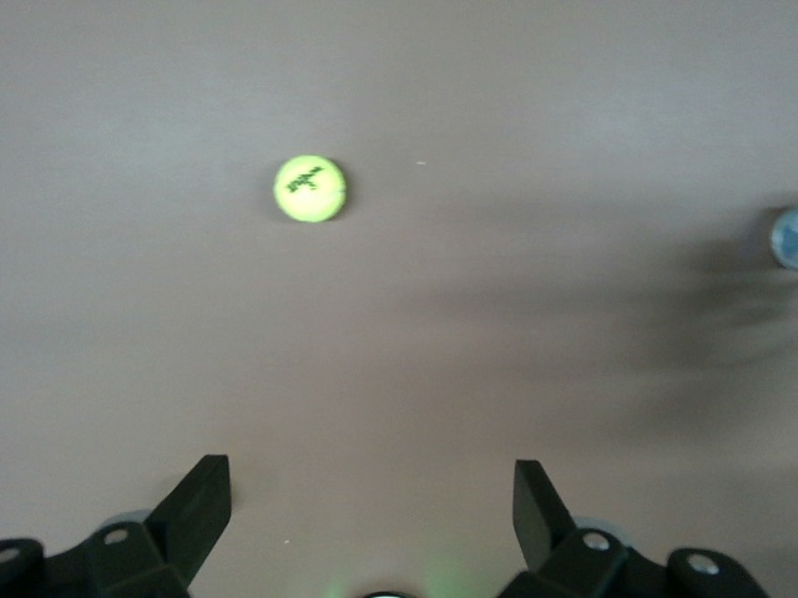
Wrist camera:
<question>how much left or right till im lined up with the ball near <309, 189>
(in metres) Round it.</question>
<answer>left: 0.08m</answer>
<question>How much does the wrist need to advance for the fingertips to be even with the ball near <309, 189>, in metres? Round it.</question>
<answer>approx. 0.33m</answer>
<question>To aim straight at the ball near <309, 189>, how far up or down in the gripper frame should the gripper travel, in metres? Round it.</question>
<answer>up: 0.15m</answer>
